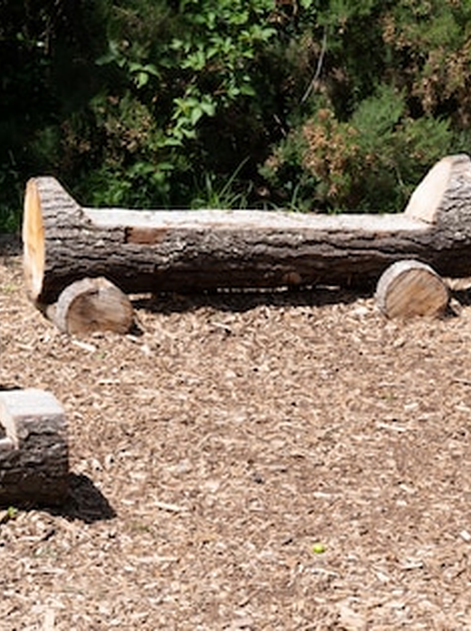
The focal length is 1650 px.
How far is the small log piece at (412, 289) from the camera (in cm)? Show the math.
Edge pixels: (373, 294), (450, 294)
Physical size ≈ 33.5 cm
Size in pixels = 450 − 373 = 77 px
Distance from the camera = focal length × physical size / size in pixels = 1650 × 33.5 / 77 = 717.9 cm
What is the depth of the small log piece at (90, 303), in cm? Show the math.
Edge pixels: (45, 311), (133, 308)
Physical size ≈ 36.5 cm
Size in pixels = √((133 − 45)² + (311 − 308)²) = 88 px
Distance from the camera = focal length × physical size / size in pixels = 1650 × 36.5 / 88 = 684.4 cm
